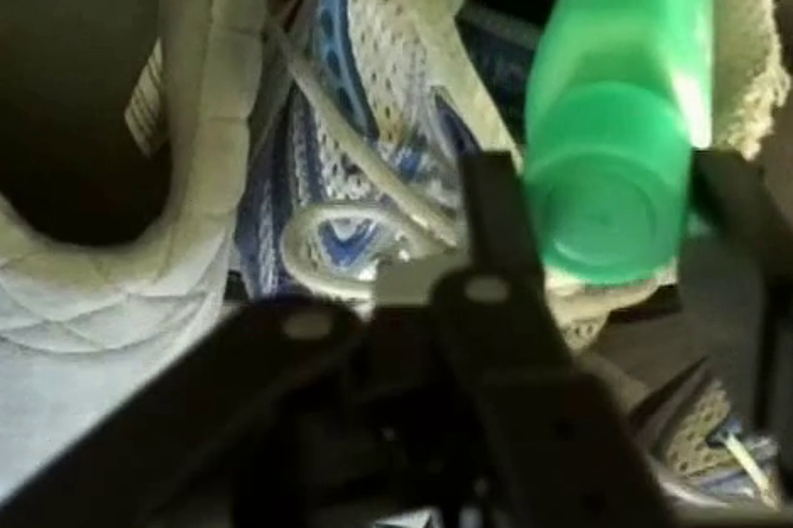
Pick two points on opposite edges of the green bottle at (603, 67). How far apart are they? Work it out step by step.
True size ≈ 2.6 cm
Endpoints: (533, 64), (712, 72)
Apparent size = √((712 − 533)² + (72 − 64)²) = 179 px
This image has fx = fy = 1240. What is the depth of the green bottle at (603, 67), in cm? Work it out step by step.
Distance from the camera = focal length × true size / apparent size = 1240 × 2.6 / 179 = 18.0 cm
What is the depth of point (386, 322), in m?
0.13
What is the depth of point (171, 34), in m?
0.28
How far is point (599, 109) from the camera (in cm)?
16.4
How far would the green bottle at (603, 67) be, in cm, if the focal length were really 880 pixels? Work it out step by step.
Distance from the camera = focal length × true size / apparent size = 880 × 2.6 / 179 = 12.8 cm
